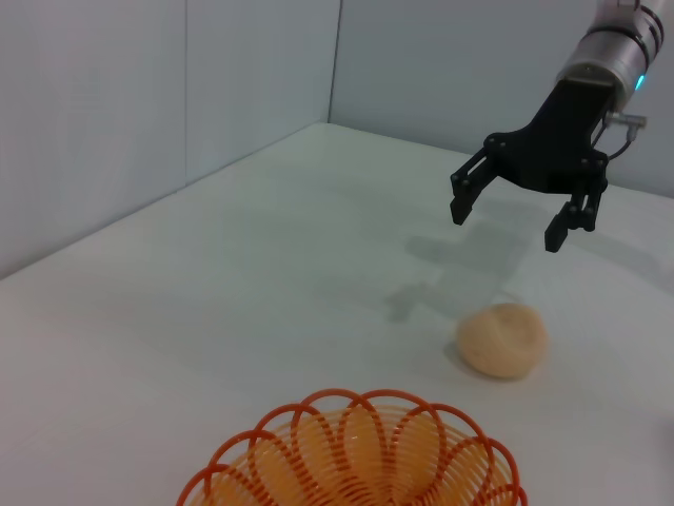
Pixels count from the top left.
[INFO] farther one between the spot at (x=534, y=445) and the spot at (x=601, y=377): the spot at (x=601, y=377)
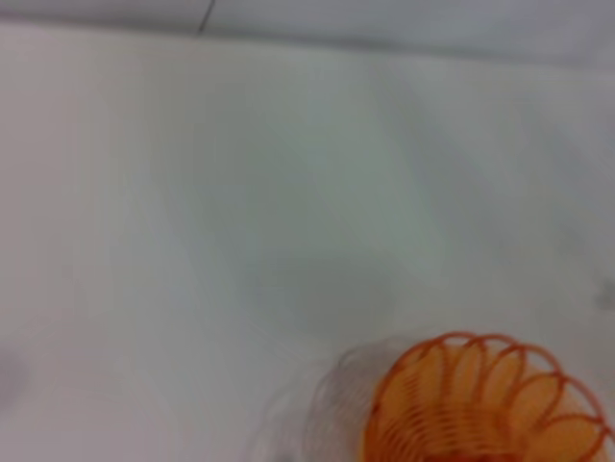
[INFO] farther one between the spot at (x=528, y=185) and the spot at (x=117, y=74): the spot at (x=528, y=185)
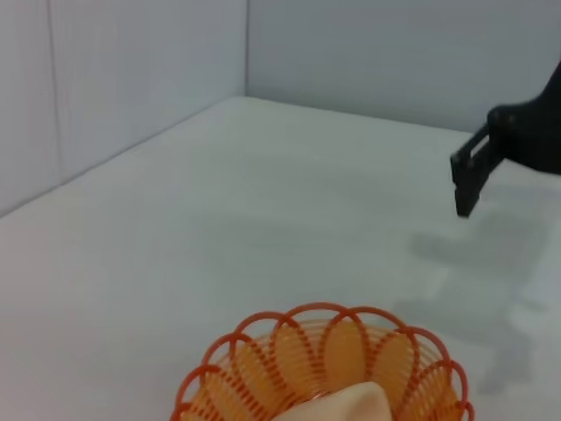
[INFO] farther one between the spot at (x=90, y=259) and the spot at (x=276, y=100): the spot at (x=276, y=100)
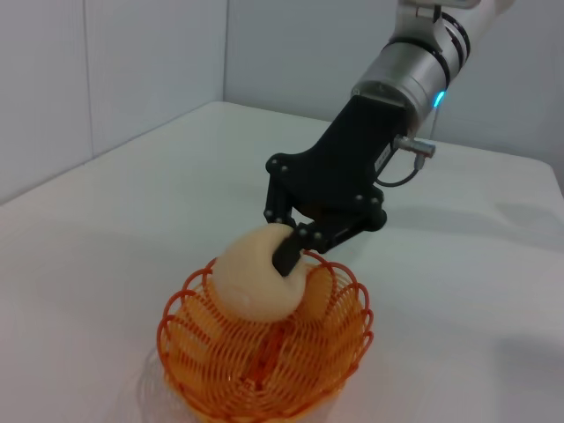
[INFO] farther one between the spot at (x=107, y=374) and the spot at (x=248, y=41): the spot at (x=248, y=41)
